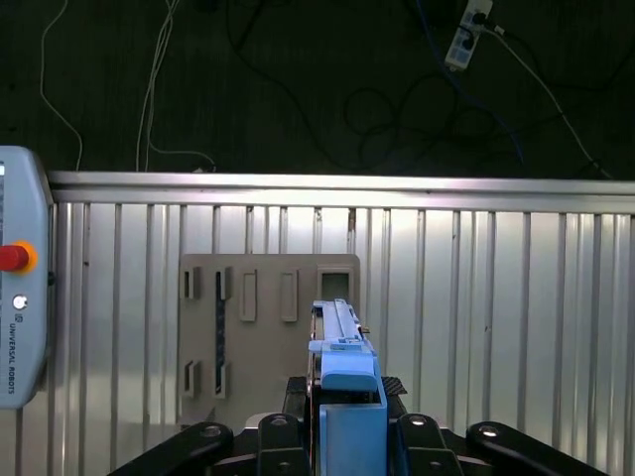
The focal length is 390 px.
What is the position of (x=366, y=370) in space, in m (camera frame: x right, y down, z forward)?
(0.017, 0.042, 0.131)

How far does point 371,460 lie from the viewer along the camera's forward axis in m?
0.121

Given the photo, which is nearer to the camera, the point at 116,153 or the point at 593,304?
the point at 593,304

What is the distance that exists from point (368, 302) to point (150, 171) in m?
1.122

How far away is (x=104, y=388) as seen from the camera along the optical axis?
1.543 feet

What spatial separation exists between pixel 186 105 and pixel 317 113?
1.462ft

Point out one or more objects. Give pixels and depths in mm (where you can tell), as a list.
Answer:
- red button (13, 259)
- white power strip (465, 45): 1251 mm
- grey pendant (21, 297): 432 mm
- dark floor (297, 78): 1299 mm

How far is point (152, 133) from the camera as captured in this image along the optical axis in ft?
4.373

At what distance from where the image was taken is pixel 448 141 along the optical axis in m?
1.275

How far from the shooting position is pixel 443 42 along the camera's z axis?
4.165 ft

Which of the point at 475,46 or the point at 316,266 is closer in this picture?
the point at 316,266

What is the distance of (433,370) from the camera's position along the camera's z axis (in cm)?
45.1

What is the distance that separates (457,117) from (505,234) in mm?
947

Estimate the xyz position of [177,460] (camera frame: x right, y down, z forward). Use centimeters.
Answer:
(-3.3, 5.2, 9.4)

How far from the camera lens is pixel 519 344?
1.468 feet

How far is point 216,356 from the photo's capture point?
42.9cm

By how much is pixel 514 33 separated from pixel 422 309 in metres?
1.227
